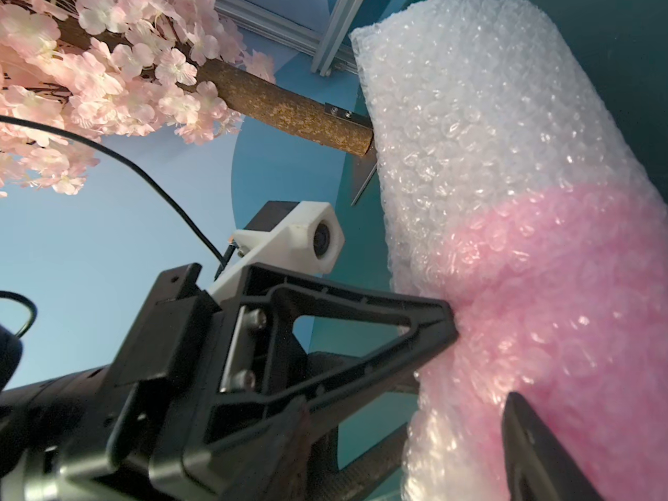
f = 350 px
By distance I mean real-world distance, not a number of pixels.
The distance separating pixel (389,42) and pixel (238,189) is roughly 62.8 cm.
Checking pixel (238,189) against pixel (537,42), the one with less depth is pixel (537,42).
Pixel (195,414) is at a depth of 10.7 cm.
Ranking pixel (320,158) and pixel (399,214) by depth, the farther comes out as pixel (320,158).
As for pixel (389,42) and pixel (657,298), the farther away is pixel (389,42).
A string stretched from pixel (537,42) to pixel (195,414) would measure 16.7 cm.
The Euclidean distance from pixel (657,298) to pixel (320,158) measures 73.5 cm.
